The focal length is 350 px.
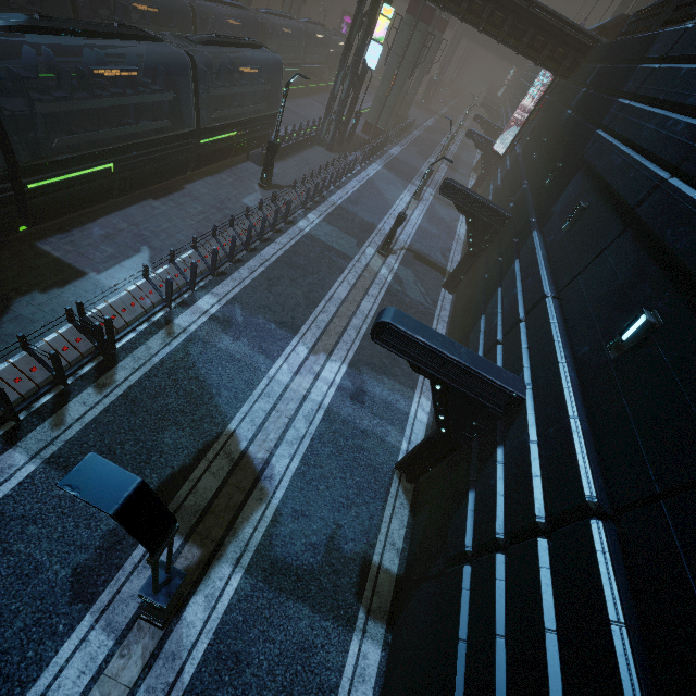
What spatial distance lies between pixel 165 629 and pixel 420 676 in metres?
4.87

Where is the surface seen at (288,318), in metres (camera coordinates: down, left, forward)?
(-1.16, 2.30, 13.48)

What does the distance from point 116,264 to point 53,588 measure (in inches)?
375

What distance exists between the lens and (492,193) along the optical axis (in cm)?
2536

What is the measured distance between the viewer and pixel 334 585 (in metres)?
8.21

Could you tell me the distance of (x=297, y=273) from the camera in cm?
1553

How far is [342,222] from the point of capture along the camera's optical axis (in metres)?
20.3

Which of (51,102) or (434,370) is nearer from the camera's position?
(434,370)

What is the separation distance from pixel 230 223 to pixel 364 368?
27.0ft

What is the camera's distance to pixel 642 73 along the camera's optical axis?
10828 mm

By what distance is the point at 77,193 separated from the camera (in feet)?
40.4

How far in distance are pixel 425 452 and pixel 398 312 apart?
4.56 m

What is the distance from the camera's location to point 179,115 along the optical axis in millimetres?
15688

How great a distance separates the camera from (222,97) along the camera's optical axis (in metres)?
19.5

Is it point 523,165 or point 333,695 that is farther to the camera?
point 523,165

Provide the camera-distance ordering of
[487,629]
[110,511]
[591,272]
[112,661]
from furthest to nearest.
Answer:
[591,272], [112,661], [487,629], [110,511]

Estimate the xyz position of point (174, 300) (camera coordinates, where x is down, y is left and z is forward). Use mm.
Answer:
(-1612, 5911, 11859)

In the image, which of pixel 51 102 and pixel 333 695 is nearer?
pixel 333 695

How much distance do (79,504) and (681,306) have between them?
1170 centimetres

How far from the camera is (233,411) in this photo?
33.1ft

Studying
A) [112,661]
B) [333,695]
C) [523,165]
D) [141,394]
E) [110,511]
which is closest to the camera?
[110,511]

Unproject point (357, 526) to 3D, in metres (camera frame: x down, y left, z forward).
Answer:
(4.78, -0.25, 9.30)

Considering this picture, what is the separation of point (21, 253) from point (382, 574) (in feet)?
46.5
